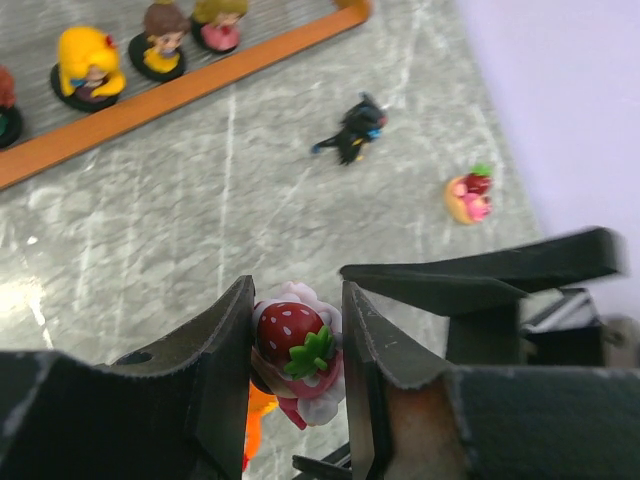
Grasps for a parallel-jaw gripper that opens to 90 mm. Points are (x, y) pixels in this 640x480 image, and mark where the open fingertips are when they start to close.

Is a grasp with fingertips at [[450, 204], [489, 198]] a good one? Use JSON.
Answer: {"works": true}

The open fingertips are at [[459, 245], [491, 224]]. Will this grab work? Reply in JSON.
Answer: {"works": false, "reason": "misses"}

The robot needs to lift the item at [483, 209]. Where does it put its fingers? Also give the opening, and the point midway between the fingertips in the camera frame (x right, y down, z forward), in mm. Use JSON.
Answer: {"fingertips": [[452, 171], [488, 222]], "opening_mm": 79, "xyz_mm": [187, -56, 480]}

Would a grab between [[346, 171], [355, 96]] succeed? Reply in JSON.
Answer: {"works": true}

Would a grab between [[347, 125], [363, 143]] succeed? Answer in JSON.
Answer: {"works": false, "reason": "too_narrow"}

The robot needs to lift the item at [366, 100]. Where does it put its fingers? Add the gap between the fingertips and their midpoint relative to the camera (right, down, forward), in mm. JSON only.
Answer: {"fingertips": [[337, 118], [373, 150]], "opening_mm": 50, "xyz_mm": [38, -111, 404]}

